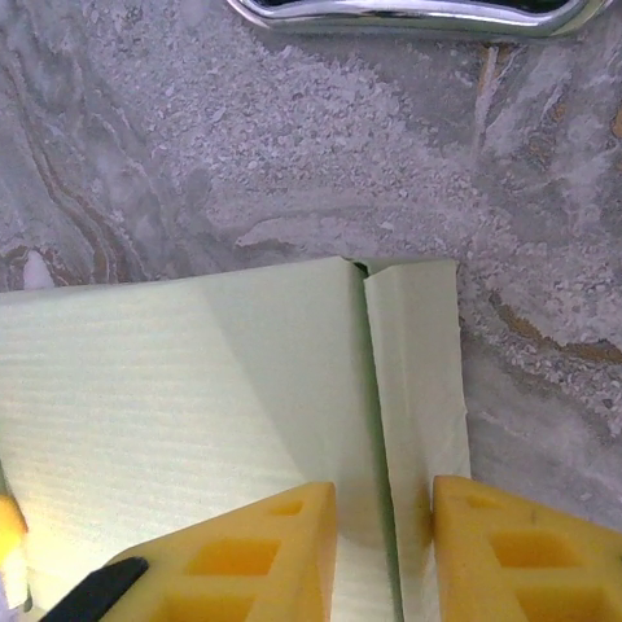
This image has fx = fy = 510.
[INFO] the paper box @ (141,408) from gripper fingertips: 6.8 centimeters
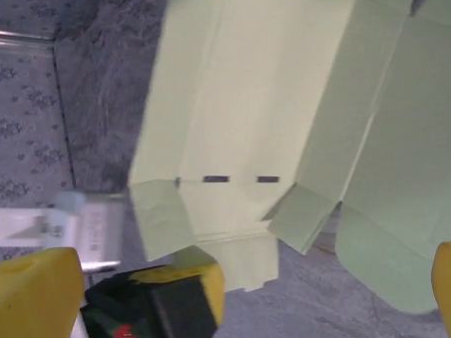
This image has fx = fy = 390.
[INFO] the paper box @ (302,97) from gripper fingertips: 20.6 centimeters
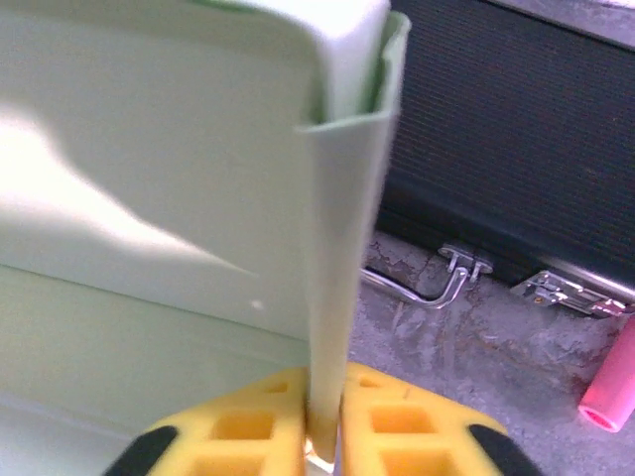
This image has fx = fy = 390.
[INFO] the pink tube from gripper fingertips: 22.8 centimeters
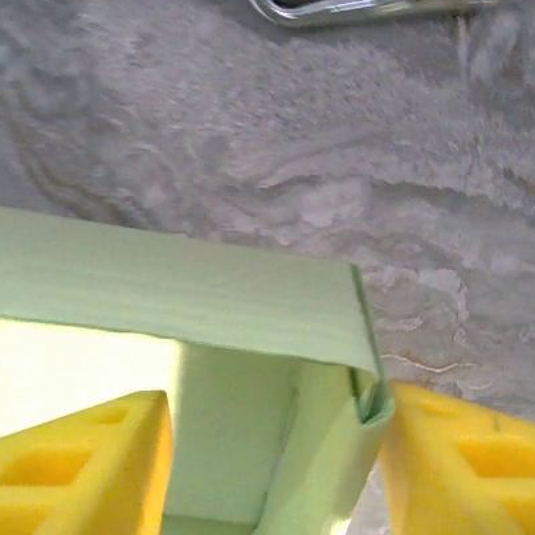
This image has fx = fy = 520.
[INFO] the paper box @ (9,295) from gripper fingertips: 5.0 centimeters
